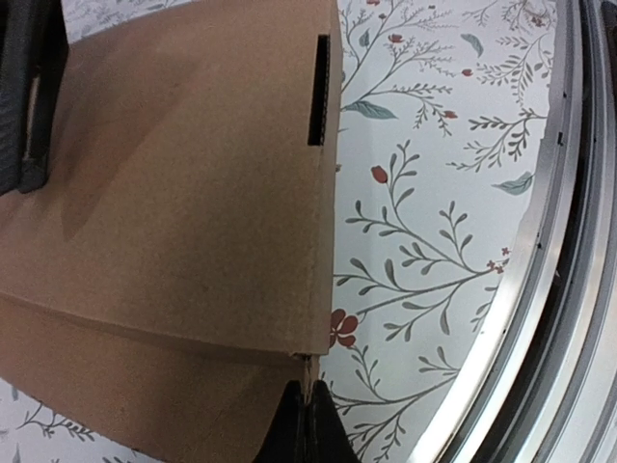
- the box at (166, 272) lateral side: left
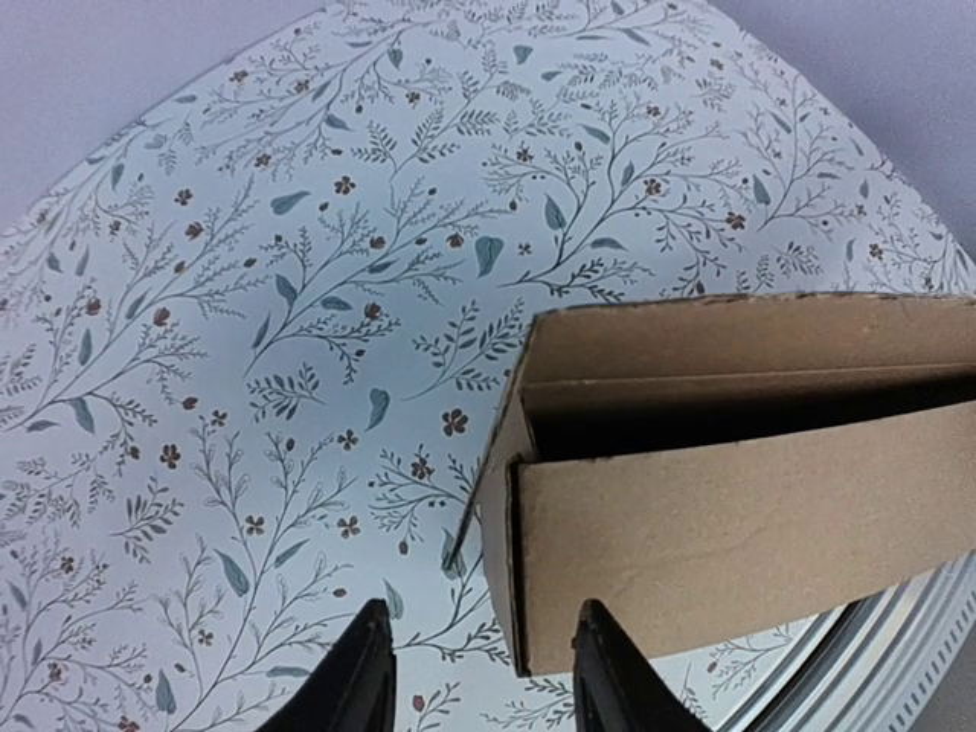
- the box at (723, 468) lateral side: right
